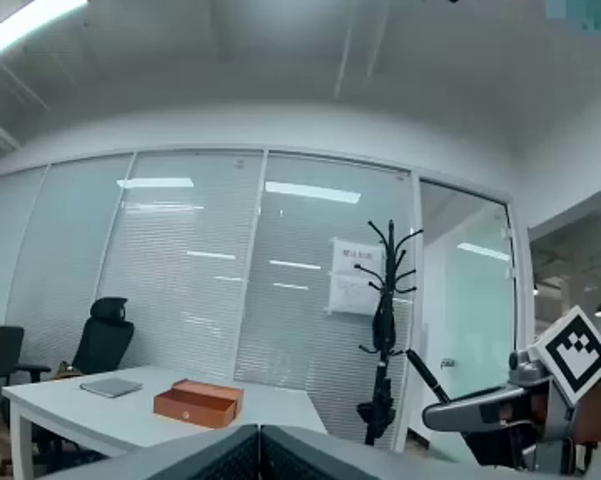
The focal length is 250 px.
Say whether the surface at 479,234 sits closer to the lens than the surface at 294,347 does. No
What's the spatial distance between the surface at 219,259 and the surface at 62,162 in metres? 1.99 m
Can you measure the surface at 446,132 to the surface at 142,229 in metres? 2.66 m
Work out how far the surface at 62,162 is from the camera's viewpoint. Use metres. 1.85 m
